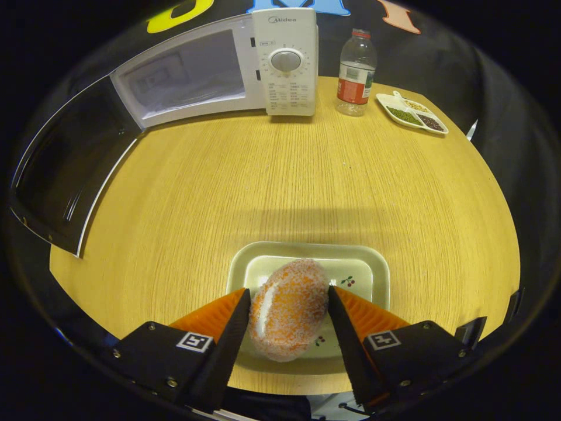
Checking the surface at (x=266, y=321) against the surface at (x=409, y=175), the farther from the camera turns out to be the surface at (x=409, y=175).
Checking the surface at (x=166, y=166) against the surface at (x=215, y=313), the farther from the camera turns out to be the surface at (x=166, y=166).
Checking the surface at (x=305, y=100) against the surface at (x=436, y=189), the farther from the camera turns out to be the surface at (x=305, y=100).
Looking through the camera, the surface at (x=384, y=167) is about 228 millimeters away.
